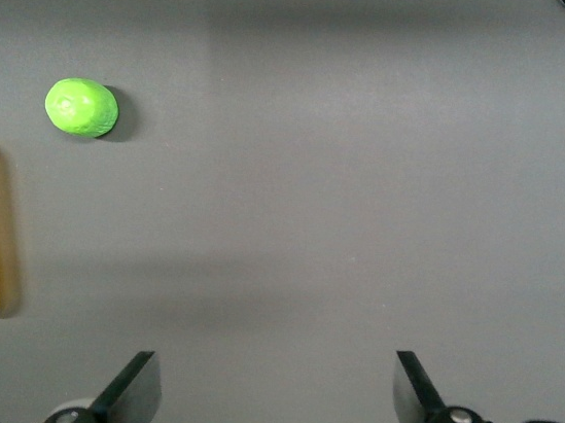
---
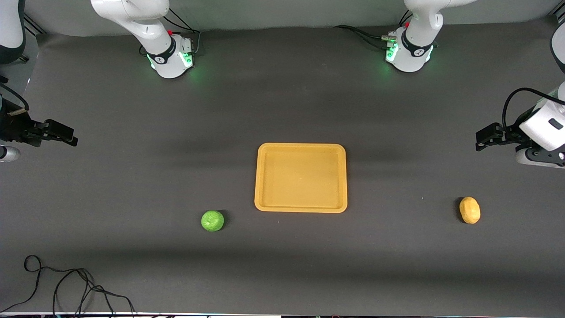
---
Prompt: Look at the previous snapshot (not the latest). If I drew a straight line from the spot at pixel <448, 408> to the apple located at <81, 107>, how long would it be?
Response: 0.514 m

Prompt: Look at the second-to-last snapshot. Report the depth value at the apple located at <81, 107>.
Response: 0.492 m

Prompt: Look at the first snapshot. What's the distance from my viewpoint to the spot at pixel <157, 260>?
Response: 0.585 m

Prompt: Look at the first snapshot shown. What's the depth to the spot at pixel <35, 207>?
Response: 0.579 m

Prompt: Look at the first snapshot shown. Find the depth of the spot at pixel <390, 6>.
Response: 0.518 m

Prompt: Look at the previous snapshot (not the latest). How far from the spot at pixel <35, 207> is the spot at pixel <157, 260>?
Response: 0.189 m

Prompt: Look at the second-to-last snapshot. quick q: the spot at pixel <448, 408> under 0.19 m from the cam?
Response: yes

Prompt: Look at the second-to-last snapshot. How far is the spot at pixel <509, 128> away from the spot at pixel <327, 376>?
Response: 0.447 m

